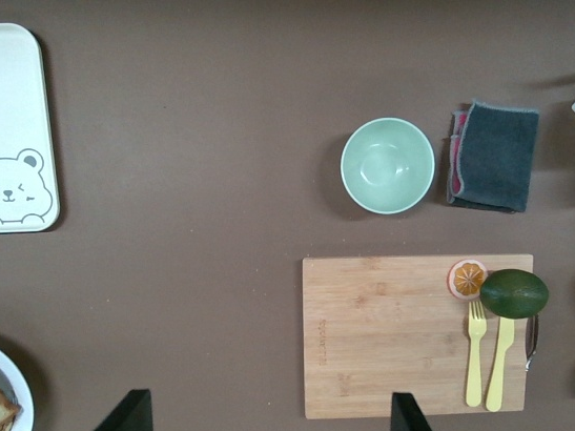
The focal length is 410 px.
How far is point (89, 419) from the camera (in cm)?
60.1
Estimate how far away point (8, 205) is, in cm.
55.2
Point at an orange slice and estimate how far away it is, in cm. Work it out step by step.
Pixel: (466, 279)
Opposite edges: (458, 298), (473, 259)
Apparent size = √((473 - 458)² + (298 - 259)²) = 42 px
Actual size ≈ 5.8 cm
Distance = focal length · actual size / apparent size = 410 · 5.8 / 42 = 56.6 cm
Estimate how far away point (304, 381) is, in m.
0.601
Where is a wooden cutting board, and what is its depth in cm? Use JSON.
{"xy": [387, 325], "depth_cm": 58.0}
